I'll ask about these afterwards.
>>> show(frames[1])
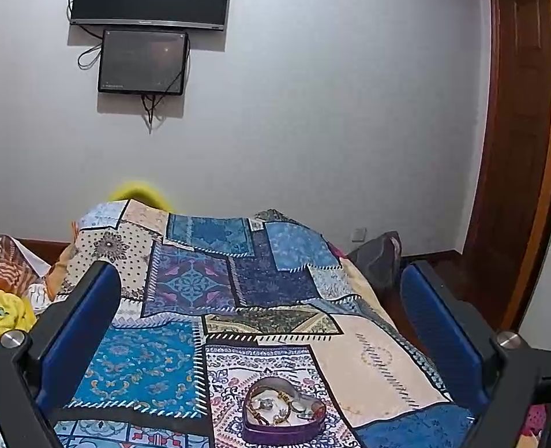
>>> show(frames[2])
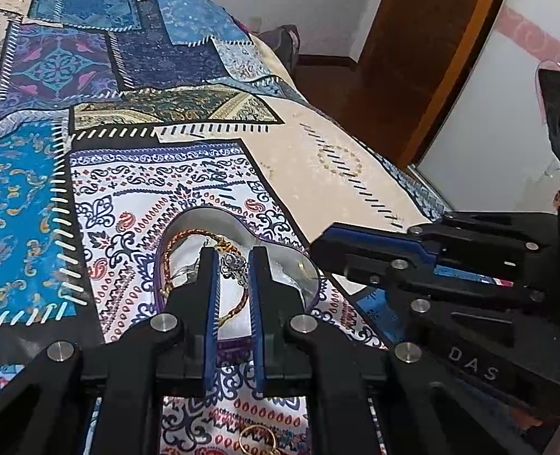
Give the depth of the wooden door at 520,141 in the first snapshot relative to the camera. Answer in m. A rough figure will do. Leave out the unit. 1.7
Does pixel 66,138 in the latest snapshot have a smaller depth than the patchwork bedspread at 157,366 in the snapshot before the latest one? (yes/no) yes
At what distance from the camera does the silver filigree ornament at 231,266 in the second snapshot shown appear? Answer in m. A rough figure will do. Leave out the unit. 0.2
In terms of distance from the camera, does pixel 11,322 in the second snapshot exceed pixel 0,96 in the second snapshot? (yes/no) no
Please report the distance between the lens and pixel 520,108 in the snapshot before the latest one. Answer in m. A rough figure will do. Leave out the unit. 1.7
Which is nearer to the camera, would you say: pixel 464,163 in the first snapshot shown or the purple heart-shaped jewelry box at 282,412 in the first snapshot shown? purple heart-shaped jewelry box at 282,412 in the first snapshot shown
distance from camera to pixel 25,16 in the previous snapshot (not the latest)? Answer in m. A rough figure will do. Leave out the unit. 1.2
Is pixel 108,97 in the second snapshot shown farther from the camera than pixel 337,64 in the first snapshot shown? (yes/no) no
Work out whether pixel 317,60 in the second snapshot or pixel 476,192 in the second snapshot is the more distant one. pixel 317,60 in the second snapshot
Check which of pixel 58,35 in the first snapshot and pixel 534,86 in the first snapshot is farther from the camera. pixel 534,86 in the first snapshot
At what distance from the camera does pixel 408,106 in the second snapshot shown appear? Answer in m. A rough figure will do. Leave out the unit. 1.8
